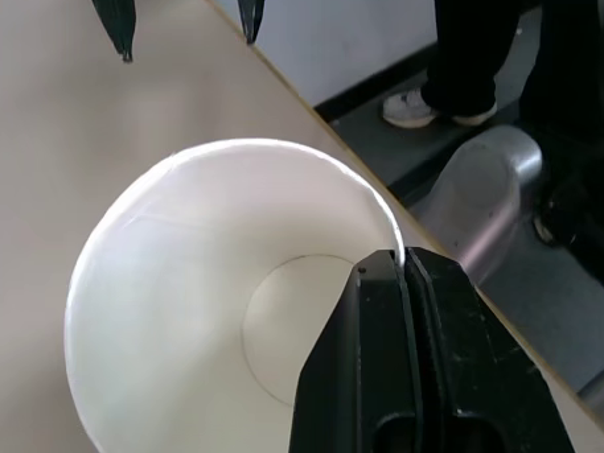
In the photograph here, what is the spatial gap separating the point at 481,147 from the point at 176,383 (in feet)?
1.315

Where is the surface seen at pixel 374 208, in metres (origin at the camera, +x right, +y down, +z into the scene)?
(0.014, -0.004, 0.099)

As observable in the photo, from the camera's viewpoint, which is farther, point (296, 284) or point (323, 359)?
point (296, 284)

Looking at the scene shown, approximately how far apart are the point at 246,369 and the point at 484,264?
37.8 cm

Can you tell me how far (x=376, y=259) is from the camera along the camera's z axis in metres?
0.085

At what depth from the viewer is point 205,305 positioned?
14.8 centimetres

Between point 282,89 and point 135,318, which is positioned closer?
point 135,318

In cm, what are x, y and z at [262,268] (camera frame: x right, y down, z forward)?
(-1.2, 1.3, 15.7)

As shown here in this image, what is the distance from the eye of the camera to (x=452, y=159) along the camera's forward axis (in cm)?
47.9

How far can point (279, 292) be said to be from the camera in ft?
0.528

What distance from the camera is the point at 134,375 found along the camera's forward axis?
0.386ft

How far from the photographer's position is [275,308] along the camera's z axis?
16.1 centimetres

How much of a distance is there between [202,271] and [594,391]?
472 millimetres

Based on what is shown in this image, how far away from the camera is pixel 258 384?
0.152 m

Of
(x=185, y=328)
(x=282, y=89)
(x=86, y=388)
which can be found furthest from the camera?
(x=282, y=89)

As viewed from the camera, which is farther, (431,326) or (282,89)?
(282,89)

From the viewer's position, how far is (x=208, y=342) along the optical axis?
148 millimetres

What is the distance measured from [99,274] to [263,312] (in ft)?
0.198

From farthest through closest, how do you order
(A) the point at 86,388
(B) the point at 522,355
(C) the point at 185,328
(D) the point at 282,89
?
(D) the point at 282,89 > (C) the point at 185,328 > (A) the point at 86,388 > (B) the point at 522,355

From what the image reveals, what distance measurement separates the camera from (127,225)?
0.374 ft

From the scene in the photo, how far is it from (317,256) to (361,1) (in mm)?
881

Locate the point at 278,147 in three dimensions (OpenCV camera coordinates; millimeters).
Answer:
(-5, -16, 104)
